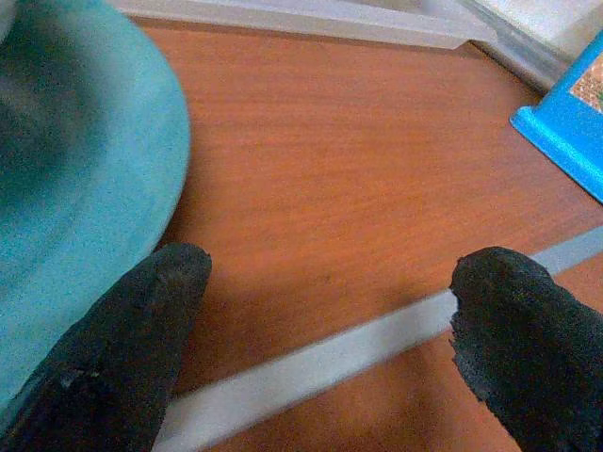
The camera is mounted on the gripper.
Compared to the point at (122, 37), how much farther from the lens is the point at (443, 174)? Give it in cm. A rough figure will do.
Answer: about 7 centimeters
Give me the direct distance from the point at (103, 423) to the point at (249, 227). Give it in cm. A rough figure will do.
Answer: about 9 centimeters
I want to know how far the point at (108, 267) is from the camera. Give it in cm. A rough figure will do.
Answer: about 9 centimeters
